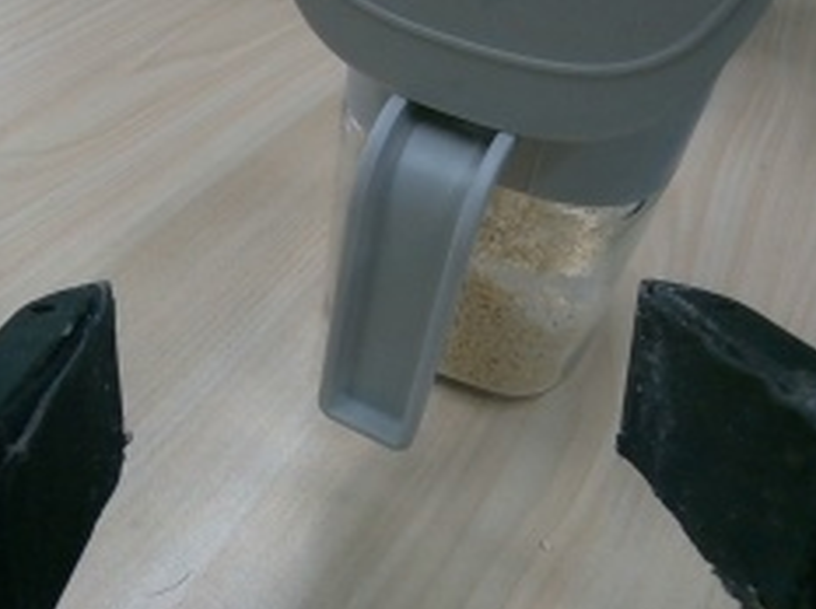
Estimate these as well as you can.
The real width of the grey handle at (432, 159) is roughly 0.022 m.
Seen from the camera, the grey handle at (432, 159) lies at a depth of 0.129 m.
